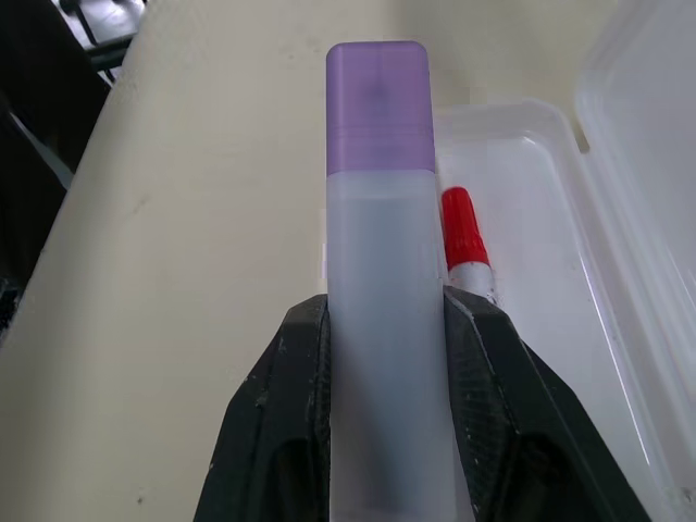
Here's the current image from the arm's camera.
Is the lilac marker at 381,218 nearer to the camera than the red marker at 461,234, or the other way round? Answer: The lilac marker
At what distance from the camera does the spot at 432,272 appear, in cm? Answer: Approx. 9.0 cm
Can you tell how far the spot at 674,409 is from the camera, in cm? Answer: Approx. 11.0 cm
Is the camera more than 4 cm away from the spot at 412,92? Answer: Yes
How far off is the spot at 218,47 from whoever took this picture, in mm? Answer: Approx. 239 mm
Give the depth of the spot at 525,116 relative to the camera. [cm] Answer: Approx. 16.8 cm
